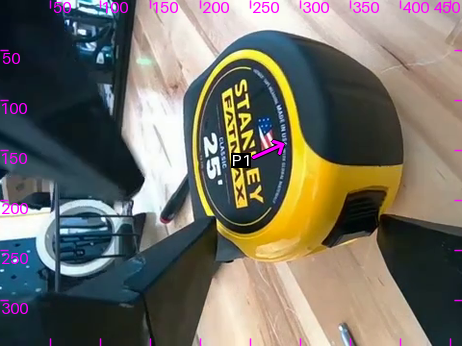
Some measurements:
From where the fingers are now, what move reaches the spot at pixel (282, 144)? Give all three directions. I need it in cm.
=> 0.8 cm left, 3.3 cm up, 1.0 cm back
